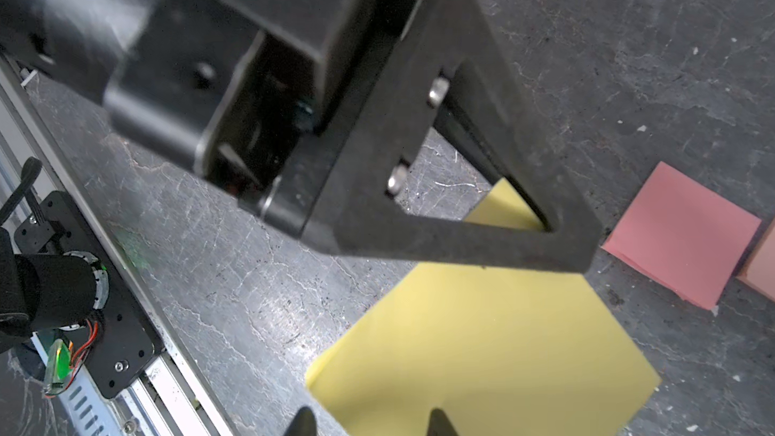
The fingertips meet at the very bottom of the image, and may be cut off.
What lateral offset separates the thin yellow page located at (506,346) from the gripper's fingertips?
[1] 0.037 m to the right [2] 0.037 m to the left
[1] 0.037 m to the right
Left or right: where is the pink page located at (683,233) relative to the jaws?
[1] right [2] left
[1] right
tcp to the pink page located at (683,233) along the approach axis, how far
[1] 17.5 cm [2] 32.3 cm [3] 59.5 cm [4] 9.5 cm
[1] 17.5 cm
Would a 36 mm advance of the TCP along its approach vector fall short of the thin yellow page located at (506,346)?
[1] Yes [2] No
[2] No
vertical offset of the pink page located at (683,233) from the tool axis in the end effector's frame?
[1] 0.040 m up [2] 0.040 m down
[2] 0.040 m down
